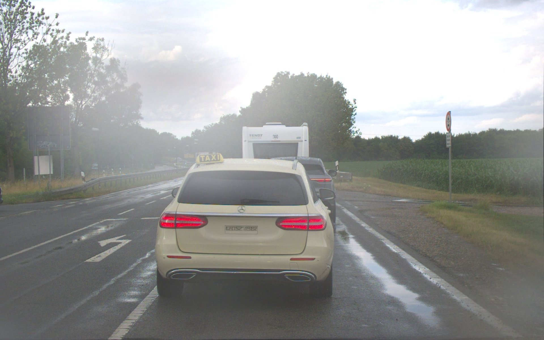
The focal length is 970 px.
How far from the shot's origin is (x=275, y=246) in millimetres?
9128

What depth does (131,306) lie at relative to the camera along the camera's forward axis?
981 cm

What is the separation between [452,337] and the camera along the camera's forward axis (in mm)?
8220

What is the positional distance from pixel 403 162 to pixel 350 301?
69800 millimetres

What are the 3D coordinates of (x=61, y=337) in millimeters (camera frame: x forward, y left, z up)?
(8230, 1774, -1438)

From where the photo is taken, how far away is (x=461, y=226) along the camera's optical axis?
21841 mm

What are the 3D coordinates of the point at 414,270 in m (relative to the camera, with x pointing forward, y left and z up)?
(13.02, -1.94, -1.38)

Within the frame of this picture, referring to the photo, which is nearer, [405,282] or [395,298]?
[395,298]

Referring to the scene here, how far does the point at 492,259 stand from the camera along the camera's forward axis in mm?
15202

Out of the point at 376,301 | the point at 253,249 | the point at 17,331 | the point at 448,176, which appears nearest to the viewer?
the point at 17,331

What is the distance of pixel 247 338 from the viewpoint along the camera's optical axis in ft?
26.9

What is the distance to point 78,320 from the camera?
9.09 metres

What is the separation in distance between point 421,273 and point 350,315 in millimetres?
3366

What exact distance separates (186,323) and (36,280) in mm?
3663

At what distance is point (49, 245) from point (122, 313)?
27.0 ft

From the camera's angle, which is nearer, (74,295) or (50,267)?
(74,295)

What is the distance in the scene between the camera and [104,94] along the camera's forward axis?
74.2m

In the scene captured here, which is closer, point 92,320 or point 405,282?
point 92,320

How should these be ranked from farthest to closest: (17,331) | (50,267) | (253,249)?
(50,267) > (253,249) > (17,331)

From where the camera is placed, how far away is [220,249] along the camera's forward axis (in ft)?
30.1

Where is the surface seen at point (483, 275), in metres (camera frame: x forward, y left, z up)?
(13.09, -2.87, -1.46)

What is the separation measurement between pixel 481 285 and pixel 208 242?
4554mm

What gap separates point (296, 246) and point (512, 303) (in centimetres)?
271
